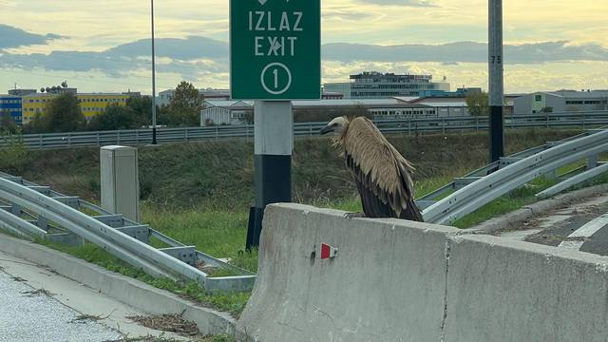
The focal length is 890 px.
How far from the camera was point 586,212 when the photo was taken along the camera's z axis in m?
12.9

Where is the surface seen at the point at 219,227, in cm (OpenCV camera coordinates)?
(-136, 92, 1449)

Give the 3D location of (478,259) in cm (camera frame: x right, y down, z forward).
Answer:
(89, 45, 457)

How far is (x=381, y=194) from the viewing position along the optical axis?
6.30 m

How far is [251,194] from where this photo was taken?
43344 millimetres

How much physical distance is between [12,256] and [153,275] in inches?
142

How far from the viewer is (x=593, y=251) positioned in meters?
9.83

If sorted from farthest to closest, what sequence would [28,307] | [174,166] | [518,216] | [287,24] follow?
[174,166]
[518,216]
[287,24]
[28,307]

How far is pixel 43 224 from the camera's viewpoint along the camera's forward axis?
43.6ft

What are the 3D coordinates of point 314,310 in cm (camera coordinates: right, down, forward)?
(8, 98, 631)

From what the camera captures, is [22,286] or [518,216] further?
[518,216]

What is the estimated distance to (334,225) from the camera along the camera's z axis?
6160 mm

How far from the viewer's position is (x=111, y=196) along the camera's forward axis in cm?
1352

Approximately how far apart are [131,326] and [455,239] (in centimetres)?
417

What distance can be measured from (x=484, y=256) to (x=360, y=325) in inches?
54.8

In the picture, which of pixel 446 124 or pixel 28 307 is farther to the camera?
pixel 446 124

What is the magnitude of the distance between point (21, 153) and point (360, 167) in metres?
50.0

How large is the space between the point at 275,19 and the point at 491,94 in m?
6.30

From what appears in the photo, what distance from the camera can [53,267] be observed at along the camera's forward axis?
1143cm

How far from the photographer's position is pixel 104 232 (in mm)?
10672

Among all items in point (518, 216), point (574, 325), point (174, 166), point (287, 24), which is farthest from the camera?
point (174, 166)

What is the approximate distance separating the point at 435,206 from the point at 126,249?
3.91 m
